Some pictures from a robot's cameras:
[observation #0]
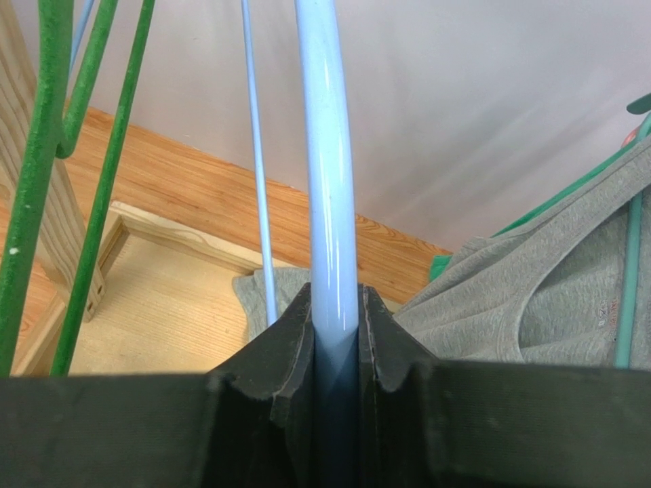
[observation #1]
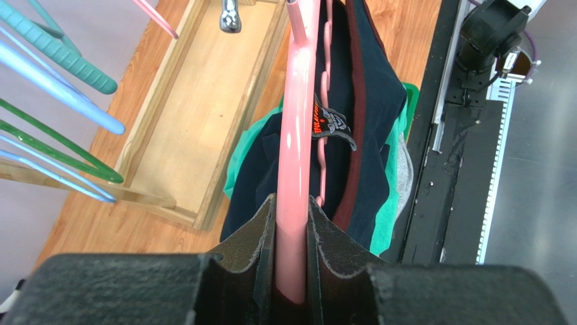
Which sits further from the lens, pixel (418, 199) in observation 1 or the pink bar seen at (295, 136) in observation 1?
pixel (418, 199) in observation 1
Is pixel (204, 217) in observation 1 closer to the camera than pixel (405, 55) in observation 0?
no
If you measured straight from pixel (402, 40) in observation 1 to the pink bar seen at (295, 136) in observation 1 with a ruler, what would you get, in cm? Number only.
63.2
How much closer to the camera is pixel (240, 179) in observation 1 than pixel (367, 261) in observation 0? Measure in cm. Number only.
24.5
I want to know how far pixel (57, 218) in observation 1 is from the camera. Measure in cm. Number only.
67.1
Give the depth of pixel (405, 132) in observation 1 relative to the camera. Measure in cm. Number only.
51.3
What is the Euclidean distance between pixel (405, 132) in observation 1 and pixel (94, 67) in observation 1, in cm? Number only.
45.6
